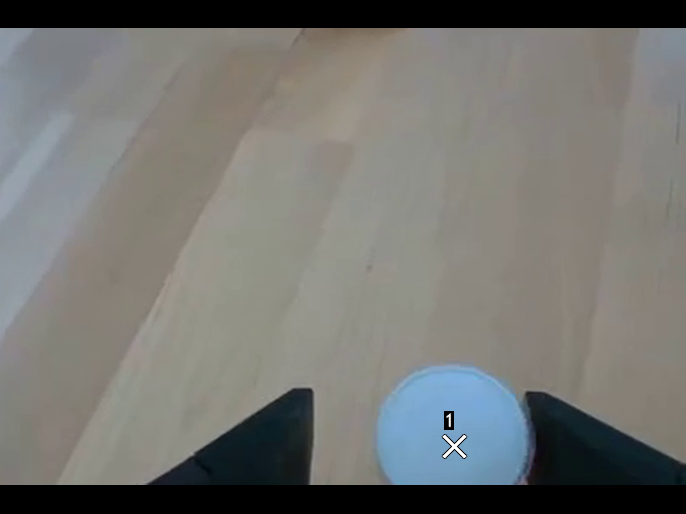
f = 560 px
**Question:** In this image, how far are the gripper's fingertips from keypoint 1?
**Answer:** 0.014 m

